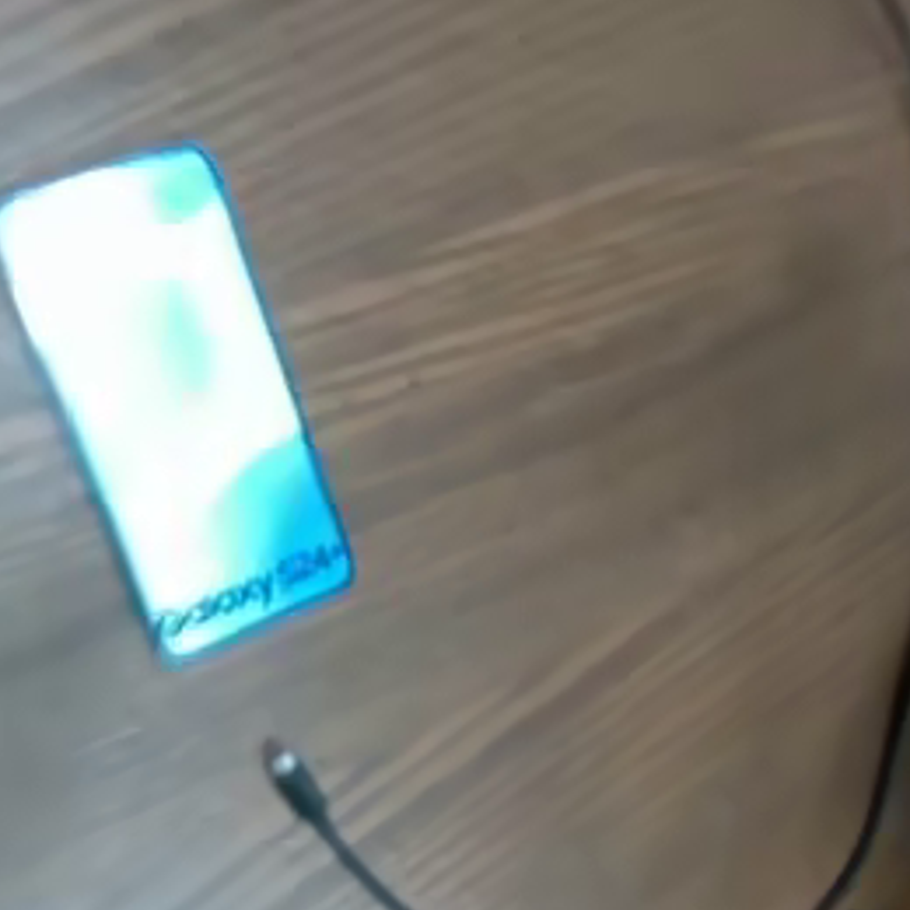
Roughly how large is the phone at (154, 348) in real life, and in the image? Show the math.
Real size ~ 15.5 cm
Opposite edges: (92, 170), (254, 629)
Apparent size = sqrt((254 - 92)**2 + (629 - 170)**2) = 487 px
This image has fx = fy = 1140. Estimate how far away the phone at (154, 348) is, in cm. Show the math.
Depth = focal length * real size / apparent size = 1140 * 15.5 / 487 = 36.3 cm
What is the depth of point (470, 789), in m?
0.427
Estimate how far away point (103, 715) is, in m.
0.375
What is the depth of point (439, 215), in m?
0.402
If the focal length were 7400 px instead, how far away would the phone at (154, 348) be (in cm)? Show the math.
Depth = focal length * real size / apparent size = 7400 * 15.5 / 487 = 235.5 cm
